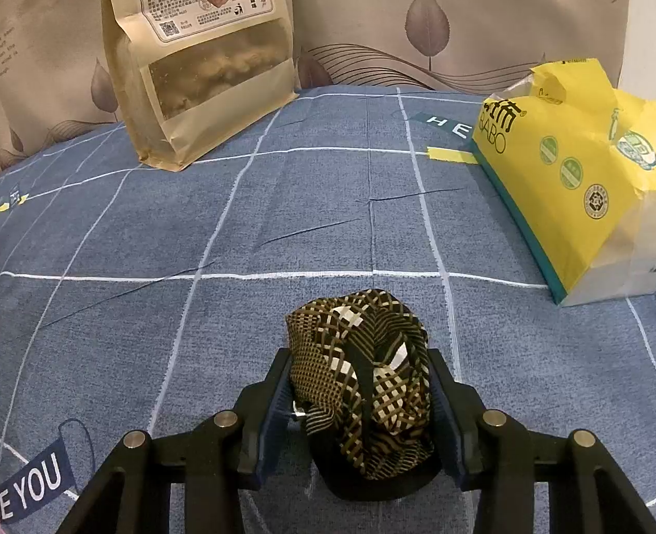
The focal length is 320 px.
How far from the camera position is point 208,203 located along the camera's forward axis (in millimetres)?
201

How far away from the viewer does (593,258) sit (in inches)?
4.12

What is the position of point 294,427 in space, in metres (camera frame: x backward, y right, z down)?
(-0.107, -0.013, 0.059)

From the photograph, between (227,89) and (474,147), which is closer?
(474,147)

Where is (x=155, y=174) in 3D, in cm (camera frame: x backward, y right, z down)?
(-23.9, -15.0, -8.0)

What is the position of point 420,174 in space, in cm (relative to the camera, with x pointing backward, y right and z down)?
(-20.5, 6.2, -6.3)

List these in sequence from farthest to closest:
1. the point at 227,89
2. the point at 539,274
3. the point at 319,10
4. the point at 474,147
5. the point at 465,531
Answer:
the point at 319,10
the point at 227,89
the point at 474,147
the point at 539,274
the point at 465,531

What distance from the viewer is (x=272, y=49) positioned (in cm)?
26.1

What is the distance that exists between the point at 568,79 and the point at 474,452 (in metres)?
0.199

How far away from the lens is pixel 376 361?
0.331 feet

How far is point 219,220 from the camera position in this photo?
0.613ft

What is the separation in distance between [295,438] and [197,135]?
237 millimetres

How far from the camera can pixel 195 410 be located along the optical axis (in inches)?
4.40

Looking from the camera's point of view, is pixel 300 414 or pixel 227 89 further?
pixel 227 89

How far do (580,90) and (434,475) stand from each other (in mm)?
200

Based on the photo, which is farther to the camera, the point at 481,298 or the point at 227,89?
the point at 227,89

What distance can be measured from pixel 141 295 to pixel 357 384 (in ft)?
0.424

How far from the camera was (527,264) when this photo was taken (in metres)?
0.150

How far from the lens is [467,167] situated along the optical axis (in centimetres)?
21.2

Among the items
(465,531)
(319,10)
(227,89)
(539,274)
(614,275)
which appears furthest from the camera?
(319,10)

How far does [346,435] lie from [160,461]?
0.054 meters

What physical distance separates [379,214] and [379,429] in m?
0.124

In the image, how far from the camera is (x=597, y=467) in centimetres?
4.3
